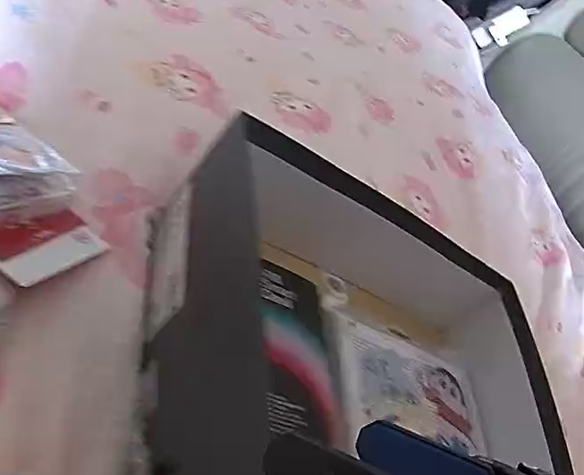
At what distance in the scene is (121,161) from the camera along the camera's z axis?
378mm

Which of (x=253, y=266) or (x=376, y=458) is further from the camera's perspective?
(x=253, y=266)

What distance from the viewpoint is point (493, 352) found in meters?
0.46

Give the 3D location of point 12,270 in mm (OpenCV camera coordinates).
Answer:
(-133, 13, 241)

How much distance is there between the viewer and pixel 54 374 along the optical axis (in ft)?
0.80

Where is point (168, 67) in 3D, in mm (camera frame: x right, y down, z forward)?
(-108, -164, 498)

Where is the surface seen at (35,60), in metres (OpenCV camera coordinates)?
(-0.185, -0.144, 0.376)

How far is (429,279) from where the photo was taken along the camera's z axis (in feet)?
1.48

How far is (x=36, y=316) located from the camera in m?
0.26

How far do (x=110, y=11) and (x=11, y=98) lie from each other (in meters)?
0.21

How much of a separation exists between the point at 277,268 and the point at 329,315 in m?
0.05

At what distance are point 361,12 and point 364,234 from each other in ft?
2.59

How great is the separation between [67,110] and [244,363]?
0.26 m

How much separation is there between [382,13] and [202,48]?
2.102 ft

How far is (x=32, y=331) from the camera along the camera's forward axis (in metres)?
0.25

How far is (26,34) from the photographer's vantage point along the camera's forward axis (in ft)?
1.25

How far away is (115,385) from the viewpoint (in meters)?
0.27

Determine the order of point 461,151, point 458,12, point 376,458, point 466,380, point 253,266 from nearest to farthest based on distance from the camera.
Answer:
point 376,458, point 253,266, point 466,380, point 461,151, point 458,12

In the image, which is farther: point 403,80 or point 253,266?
point 403,80

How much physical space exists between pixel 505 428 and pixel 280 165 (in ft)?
0.92

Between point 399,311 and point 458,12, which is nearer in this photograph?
point 399,311

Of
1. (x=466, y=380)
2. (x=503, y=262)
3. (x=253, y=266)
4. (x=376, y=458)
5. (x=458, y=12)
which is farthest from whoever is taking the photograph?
(x=458, y=12)

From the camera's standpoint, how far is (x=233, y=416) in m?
0.20
